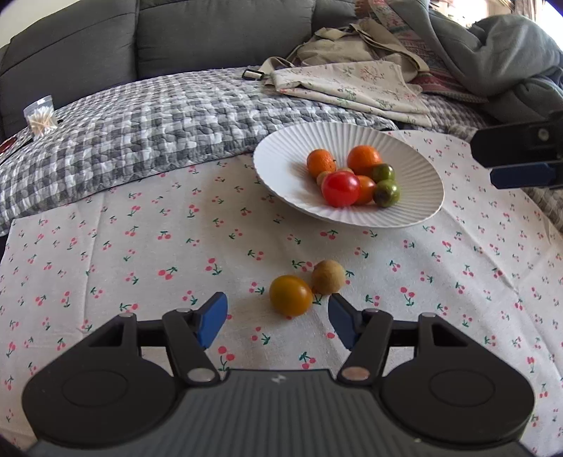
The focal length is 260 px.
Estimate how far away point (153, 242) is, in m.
0.240
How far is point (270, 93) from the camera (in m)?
0.402
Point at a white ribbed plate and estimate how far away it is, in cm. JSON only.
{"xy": [415, 207], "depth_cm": 23.6}
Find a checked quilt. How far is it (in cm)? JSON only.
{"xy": [147, 119], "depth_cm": 32.3}
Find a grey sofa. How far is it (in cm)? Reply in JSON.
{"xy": [210, 31], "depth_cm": 58.9}
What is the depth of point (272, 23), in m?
0.618
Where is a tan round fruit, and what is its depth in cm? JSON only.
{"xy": [328, 276], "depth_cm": 19.3}
